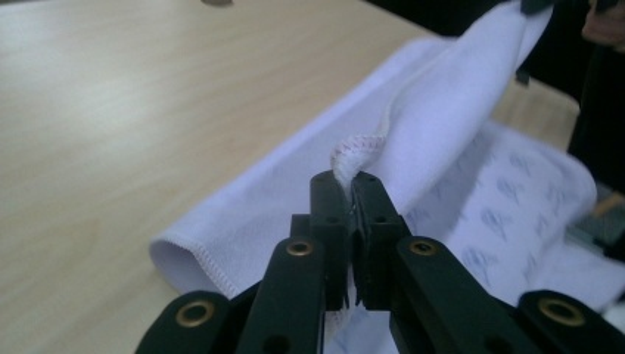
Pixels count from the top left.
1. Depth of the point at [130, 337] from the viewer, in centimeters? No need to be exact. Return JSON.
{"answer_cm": 18}
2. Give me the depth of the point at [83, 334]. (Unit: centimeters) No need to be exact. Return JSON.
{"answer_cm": 17}
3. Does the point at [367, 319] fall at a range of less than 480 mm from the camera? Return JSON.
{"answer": true}
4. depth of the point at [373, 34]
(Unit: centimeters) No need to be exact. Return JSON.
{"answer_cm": 51}
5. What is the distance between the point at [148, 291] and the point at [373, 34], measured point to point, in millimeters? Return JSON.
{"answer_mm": 478}
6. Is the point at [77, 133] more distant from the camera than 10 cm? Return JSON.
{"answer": true}
